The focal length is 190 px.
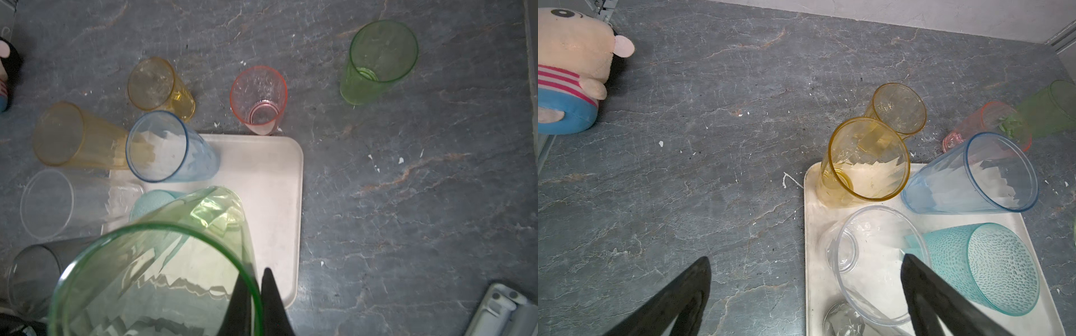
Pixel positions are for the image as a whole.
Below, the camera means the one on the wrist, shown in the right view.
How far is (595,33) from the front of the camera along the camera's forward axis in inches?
10.60

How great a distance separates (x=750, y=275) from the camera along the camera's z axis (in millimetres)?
270

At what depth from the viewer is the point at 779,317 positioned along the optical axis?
0.856ft

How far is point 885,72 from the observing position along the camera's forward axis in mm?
416

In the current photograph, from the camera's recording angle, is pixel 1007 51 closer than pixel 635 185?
No

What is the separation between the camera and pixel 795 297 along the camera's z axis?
270 mm

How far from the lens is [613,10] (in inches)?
14.88

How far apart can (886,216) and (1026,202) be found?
0.149 metres

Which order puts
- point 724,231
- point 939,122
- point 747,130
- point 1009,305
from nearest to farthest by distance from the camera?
point 1009,305 < point 724,231 < point 747,130 < point 939,122

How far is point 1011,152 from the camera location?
219mm

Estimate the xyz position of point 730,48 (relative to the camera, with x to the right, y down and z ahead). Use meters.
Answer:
(-0.154, -0.228, 0.381)

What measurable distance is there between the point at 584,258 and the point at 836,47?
532mm

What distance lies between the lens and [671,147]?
30.8cm

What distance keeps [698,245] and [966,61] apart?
67.5cm

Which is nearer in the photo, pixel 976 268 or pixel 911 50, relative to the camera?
pixel 976 268

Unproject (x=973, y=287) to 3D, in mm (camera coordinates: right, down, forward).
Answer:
(163, 109, 193)

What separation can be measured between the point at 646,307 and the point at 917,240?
7.30 inches
